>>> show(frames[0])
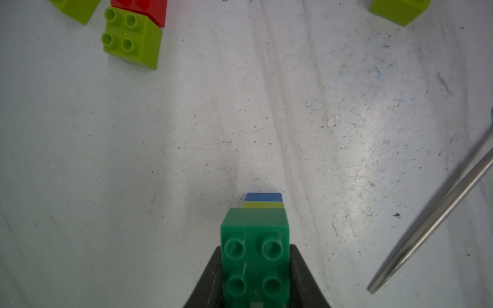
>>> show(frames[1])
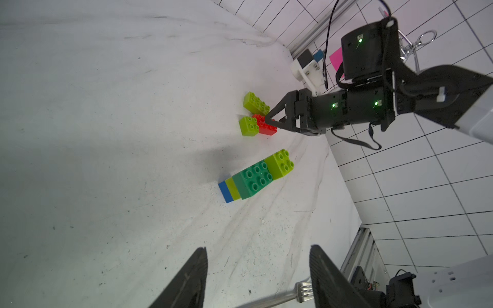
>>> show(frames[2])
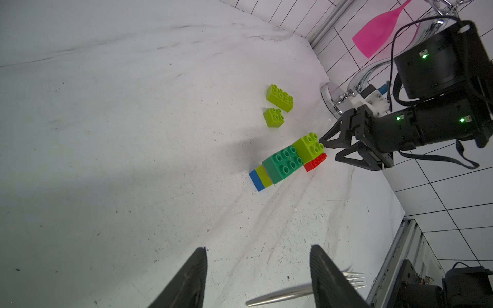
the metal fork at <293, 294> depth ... 23.9 cm.
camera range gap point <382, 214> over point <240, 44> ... 6.7 cm.
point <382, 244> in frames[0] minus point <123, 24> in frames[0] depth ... 2.5 cm.
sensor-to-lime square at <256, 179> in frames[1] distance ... 23.1 cm.
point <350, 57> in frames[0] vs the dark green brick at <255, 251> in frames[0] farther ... Point <350, 57> in frames[0].
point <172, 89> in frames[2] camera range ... 25.6 cm.
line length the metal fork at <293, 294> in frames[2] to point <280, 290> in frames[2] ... 2.3 cm.
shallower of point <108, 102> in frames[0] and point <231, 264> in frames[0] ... Point <231, 264> in frames[0].
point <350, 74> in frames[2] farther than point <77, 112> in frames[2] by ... 47.5 cm.
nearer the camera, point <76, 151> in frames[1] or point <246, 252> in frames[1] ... Point <76, 151> in frames[1].
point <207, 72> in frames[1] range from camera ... 33.6 cm.
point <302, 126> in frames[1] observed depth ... 29.6 cm.
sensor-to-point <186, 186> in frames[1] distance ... 23.3 cm.
